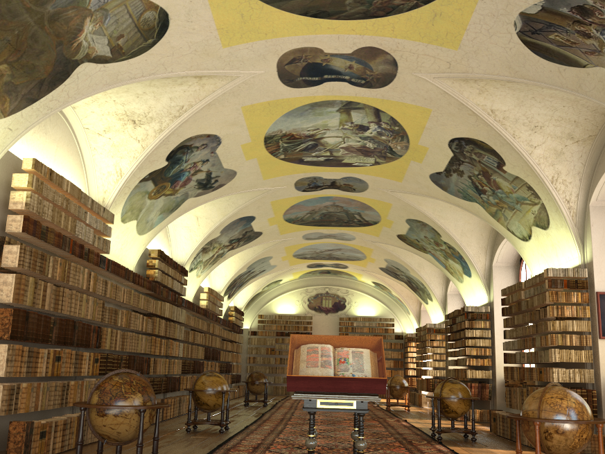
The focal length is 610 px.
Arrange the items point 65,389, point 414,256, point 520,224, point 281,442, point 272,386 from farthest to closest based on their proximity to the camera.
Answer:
point 272,386 → point 414,256 → point 520,224 → point 281,442 → point 65,389

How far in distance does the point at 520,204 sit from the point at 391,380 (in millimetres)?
12012

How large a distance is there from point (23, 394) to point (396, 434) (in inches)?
350

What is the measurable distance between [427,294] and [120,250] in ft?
59.7

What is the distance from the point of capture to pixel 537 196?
46.9 ft

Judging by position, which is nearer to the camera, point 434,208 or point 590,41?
point 590,41

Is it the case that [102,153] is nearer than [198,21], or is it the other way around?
[198,21]

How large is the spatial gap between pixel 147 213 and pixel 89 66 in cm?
658

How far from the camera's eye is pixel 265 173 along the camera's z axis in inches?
724

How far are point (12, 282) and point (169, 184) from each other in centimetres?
665

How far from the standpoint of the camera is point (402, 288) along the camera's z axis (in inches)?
1422

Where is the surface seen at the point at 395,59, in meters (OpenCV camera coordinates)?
(1.79, -3.22, 11.96)

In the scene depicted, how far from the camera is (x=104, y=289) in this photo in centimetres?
1334

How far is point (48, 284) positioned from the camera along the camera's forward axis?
1065cm

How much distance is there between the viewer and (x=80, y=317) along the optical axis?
39.4 feet

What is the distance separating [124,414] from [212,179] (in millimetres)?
10133

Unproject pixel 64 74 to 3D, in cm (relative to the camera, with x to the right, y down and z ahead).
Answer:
(-377, -241, 980)

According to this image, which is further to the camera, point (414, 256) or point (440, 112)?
point (414, 256)

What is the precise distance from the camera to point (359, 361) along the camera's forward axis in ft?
25.7

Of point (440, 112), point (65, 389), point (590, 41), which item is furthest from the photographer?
point (440, 112)

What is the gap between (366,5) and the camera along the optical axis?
34.0ft

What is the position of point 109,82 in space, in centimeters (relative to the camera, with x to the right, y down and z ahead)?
(-334, -250, 1074)

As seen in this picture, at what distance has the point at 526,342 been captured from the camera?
47.7 ft
